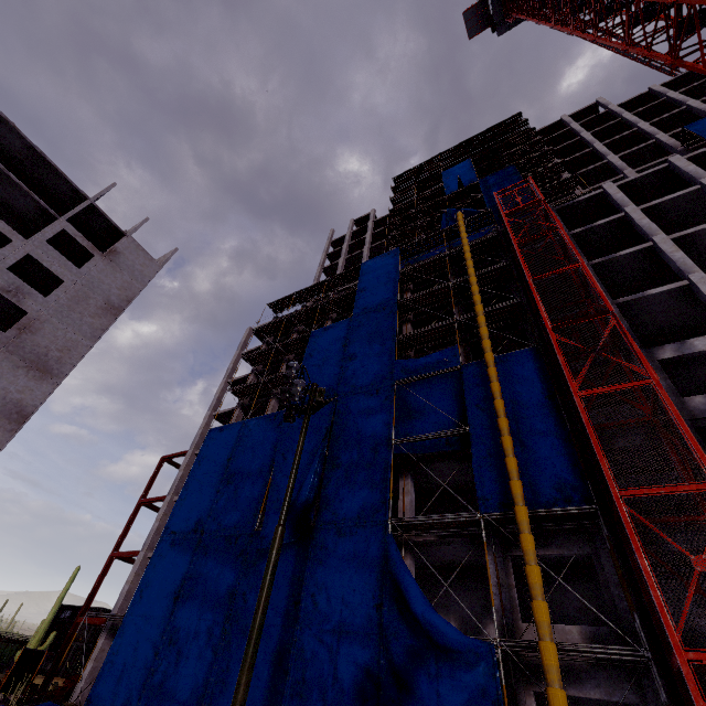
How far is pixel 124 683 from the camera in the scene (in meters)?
17.0

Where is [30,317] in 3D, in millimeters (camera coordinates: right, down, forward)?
(-23908, -2656, 26156)

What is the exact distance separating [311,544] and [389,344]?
12.7 m

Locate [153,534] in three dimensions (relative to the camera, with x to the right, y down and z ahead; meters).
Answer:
(-14.55, 13.26, 25.80)

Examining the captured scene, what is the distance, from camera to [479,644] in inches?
447

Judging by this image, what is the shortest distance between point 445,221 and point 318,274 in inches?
774

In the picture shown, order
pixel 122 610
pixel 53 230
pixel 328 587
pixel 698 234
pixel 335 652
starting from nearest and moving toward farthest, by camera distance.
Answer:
pixel 335 652 → pixel 328 587 → pixel 698 234 → pixel 122 610 → pixel 53 230

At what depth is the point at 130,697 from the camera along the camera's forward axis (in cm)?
1631

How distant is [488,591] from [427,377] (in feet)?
36.1

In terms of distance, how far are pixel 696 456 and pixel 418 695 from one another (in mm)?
11658

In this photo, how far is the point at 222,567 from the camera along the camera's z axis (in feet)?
61.0

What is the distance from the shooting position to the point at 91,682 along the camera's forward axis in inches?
783

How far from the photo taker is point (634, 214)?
23.0 metres

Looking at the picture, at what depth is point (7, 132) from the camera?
29.2 meters

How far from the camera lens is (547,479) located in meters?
13.7

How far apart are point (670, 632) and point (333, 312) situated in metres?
28.7

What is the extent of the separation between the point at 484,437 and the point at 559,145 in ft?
154

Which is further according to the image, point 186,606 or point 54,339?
point 54,339

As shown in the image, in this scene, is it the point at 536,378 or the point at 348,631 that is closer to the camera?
the point at 348,631

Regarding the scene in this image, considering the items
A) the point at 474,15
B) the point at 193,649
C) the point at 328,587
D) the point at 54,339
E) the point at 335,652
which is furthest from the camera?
the point at 474,15

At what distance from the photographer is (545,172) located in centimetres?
3716

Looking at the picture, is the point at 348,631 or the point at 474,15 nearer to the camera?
the point at 348,631

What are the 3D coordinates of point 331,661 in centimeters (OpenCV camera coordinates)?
(-81, 1160, 1328)
